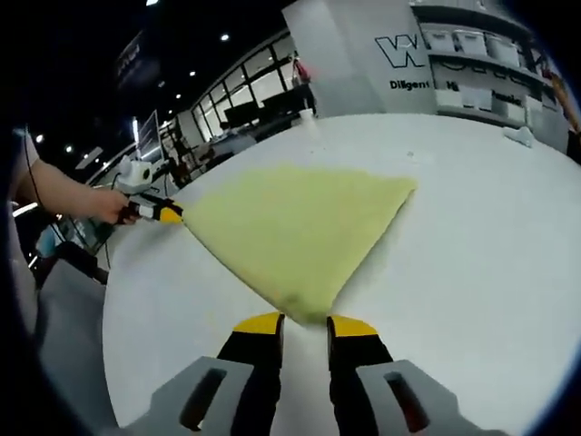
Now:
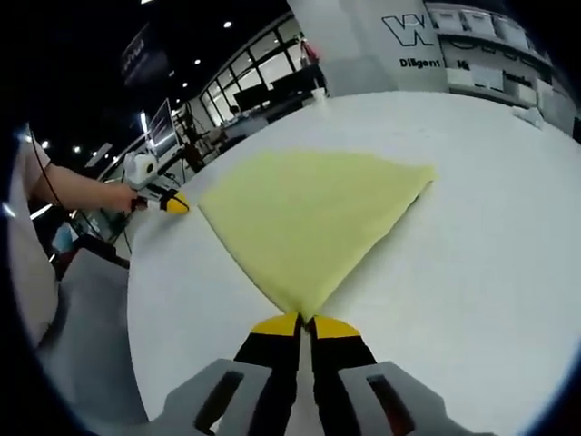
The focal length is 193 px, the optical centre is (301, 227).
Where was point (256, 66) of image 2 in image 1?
[248, 83]
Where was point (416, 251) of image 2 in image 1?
[404, 296]
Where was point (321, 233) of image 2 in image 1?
[298, 274]
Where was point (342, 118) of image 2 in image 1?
[329, 140]
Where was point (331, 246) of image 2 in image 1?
[308, 290]
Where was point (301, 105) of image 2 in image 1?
[290, 125]
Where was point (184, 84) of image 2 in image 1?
[177, 96]
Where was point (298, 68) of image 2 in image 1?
[289, 87]
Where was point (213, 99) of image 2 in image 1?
[205, 113]
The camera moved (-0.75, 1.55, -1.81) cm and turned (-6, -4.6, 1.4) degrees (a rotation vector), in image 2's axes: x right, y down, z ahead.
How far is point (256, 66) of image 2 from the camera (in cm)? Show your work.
Same point in image 1: (248, 83)
Lens distortion: too large to triangulate
Estimated depth ≈ 320.9 cm
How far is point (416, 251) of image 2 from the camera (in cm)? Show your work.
Same point in image 1: (404, 296)
Lens distortion: too large to triangulate
Estimated depth ≈ 13.1 cm
